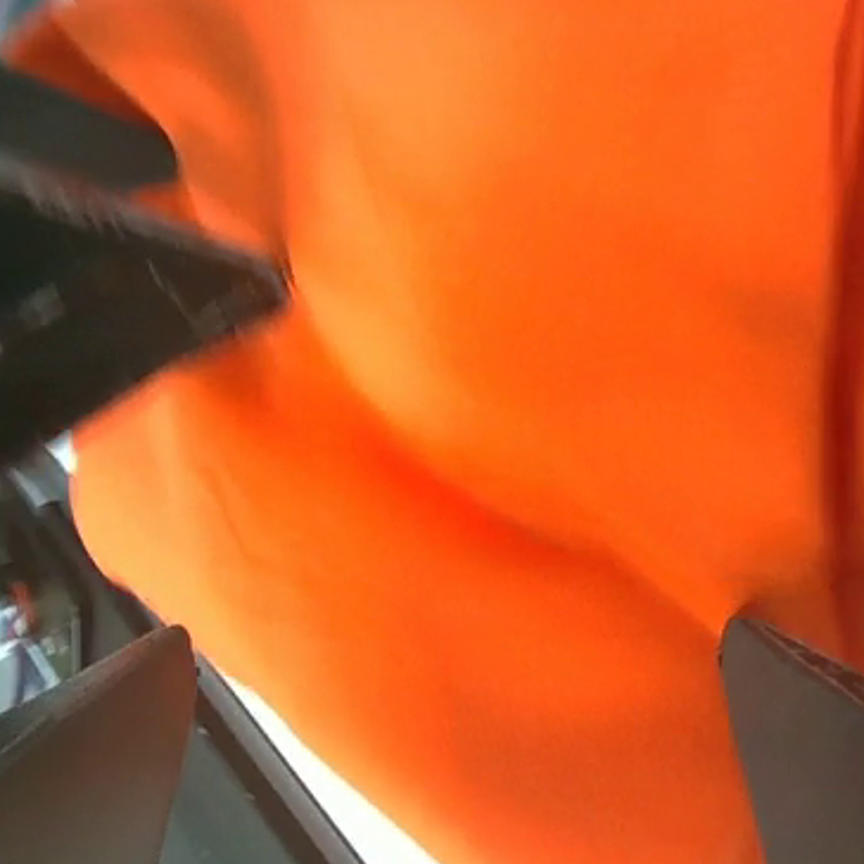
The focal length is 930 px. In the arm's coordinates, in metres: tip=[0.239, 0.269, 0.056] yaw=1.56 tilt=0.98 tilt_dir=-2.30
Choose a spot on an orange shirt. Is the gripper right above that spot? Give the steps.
Orange shirt: pixel (682, 252)
Where the gripper would land: (577, 602)
Gap right in the image ≈ 0.017 m
Gap up in the image ≈ 0.060 m
Image right, in the arm's axes = (cos(yaw), sin(yaw)) = (cos(1.56), sin(1.56)) = (0.011, 1.000)
Image up, in the arm's axes = (-sin(yaw), cos(yaw)) = (-1.000, 0.011)
Move = gap right × image right + gap up × image up = 0.017 × (0.011, 1.000) + 0.060 × (-1.000, 0.011) = (-0.060, 0.018) m
New position = tip + move = (0.239, 0.269) + (-0.060, 0.018) = (0.179, 0.287) m
Length of the move = √((-0.060)² + 0.018²) = 0.063 m
Lined up (within 0.02 m)? 0.063 ≥ 0.02, so no
